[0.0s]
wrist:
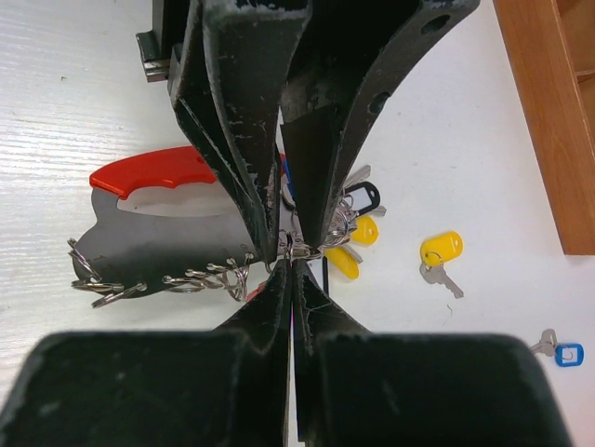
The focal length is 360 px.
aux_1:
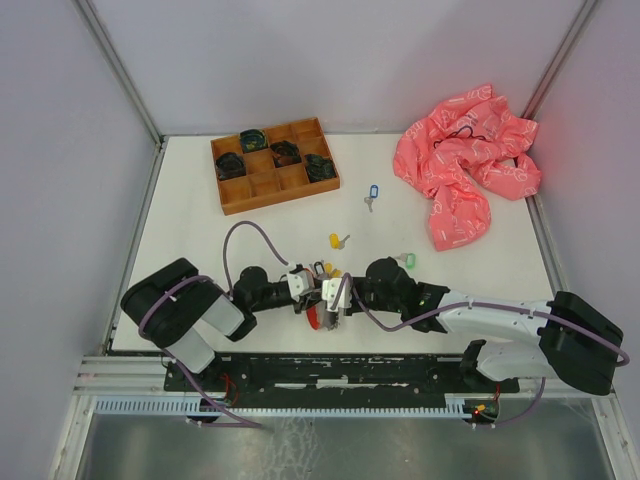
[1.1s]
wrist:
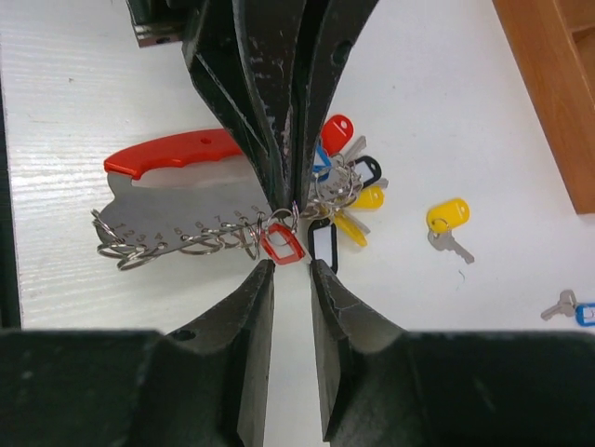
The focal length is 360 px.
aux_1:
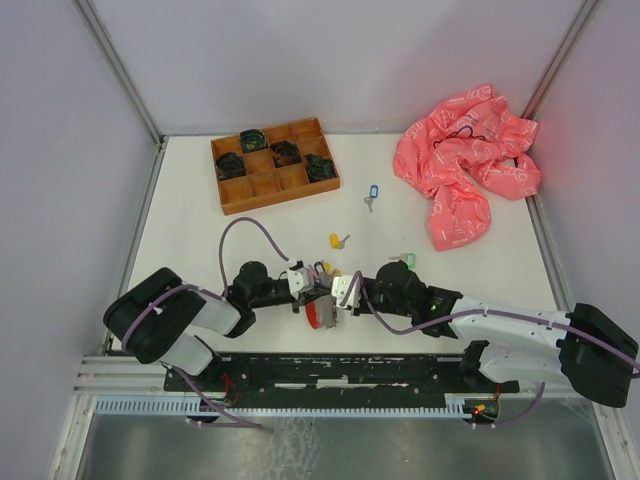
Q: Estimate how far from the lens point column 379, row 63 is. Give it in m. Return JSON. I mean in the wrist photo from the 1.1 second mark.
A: {"answer_m": 0.299}
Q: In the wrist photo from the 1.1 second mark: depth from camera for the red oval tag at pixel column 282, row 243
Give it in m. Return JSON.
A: {"answer_m": 0.181}
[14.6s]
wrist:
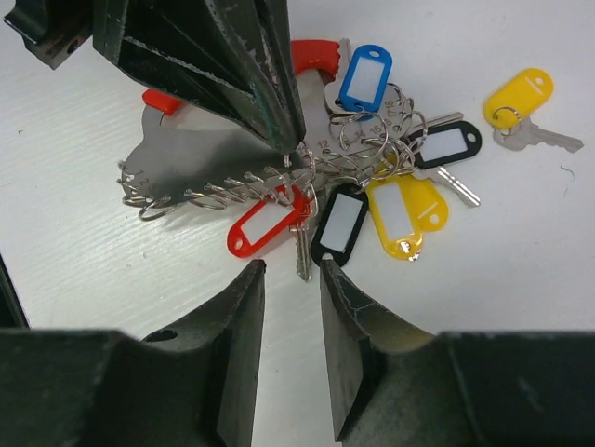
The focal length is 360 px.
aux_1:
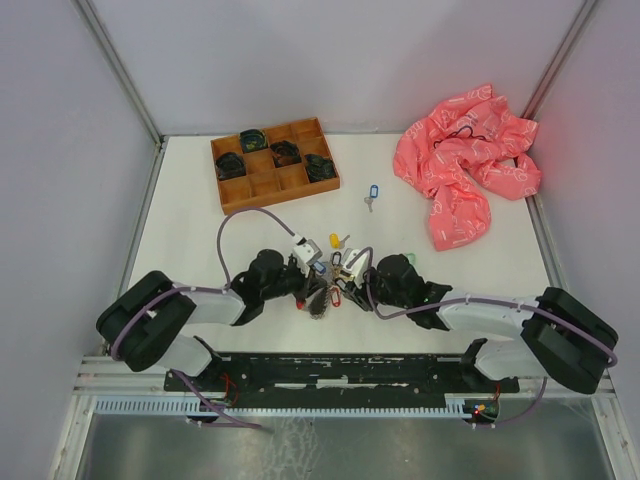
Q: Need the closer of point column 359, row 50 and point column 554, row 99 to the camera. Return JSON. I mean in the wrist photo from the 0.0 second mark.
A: {"answer": "point column 359, row 50"}
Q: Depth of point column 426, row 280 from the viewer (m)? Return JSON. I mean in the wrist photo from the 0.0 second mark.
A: {"answer_m": 0.291}
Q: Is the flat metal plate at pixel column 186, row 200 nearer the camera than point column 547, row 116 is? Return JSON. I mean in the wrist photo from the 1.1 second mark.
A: {"answer": true}
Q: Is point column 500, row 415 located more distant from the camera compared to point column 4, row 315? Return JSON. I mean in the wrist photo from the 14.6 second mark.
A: {"answer": false}
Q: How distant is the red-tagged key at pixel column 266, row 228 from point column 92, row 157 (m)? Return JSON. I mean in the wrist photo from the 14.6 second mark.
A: {"answer_m": 0.105}
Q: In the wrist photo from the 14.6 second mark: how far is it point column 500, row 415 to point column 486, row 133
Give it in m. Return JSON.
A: {"answer_m": 0.215}
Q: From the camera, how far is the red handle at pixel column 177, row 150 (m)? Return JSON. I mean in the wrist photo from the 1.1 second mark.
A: {"answer_m": 0.210}
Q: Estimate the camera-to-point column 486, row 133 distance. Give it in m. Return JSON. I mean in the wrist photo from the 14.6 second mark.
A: {"answer_m": 0.210}
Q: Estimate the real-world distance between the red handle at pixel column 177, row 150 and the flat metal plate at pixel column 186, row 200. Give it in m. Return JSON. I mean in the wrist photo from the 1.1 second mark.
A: {"answer_m": 0.047}
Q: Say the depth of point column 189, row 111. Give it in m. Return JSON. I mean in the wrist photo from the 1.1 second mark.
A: {"answer_m": 0.232}
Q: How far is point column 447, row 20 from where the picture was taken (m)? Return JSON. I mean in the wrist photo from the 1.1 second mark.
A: {"answer_m": 0.337}
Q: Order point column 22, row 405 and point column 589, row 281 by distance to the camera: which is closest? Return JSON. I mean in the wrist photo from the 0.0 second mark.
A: {"answer": "point column 22, row 405"}
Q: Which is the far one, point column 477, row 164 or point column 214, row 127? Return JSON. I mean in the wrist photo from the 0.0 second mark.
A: {"answer": "point column 477, row 164"}
